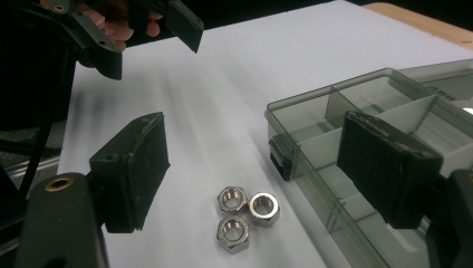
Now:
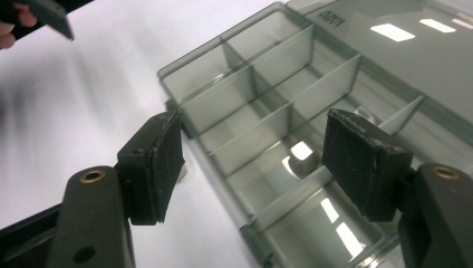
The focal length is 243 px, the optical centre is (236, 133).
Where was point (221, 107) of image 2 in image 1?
[327, 155]
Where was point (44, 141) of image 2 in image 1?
hidden
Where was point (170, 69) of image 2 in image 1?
[279, 105]
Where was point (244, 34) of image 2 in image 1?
[354, 89]
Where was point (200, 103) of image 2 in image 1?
[315, 145]
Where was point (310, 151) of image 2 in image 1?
hidden
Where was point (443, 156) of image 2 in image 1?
out of view
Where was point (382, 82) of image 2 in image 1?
out of view
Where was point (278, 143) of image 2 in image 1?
hidden
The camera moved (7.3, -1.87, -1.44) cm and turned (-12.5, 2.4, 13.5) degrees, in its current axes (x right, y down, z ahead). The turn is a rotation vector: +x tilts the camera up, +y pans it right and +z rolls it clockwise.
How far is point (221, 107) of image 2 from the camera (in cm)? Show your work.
Same point in image 1: (327, 155)
Lens distortion: small
Without the rotation = (327, 155) rotated by (12.5, -2.4, -13.5) degrees = (313, 82)
Shift in x = 313 - 221 = 92 px
Pixels from centre = 313 - 236 = 77 px
Depth = (focal length * move right - pixels from centre * move ahead) / shift = (243 * 7.3 - 77 * (-1.44)) / 92 = (1773.9 - (-110.88)) / 92 = 1884.78 / 92 = 20.5 cm
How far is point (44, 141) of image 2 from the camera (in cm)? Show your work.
Same point in image 1: hidden, so can't triangulate
Depth by eye ≈ 25.1 cm
